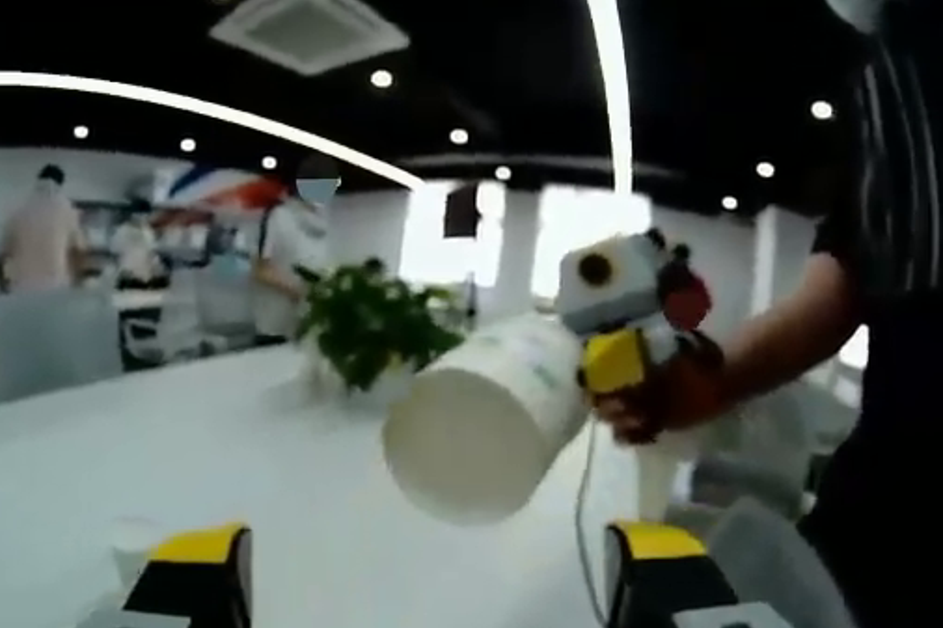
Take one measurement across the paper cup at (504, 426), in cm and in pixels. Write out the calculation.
True size ≈ 4.7 cm
Edges: (426, 370), (552, 460)
Size in pixels = √((552 - 426)² + (460 - 370)²) = 155 px
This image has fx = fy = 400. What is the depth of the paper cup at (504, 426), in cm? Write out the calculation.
Distance = focal length × true size / size in pixels = 400 × 4.7 / 155 = 12.1 cm
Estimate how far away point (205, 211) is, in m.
4.502
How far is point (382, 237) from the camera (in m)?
5.973
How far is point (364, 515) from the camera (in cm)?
48.5
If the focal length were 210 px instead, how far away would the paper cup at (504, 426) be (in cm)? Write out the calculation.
Distance = focal length × true size / size in pixels = 210 × 4.7 / 155 = 6.4 cm
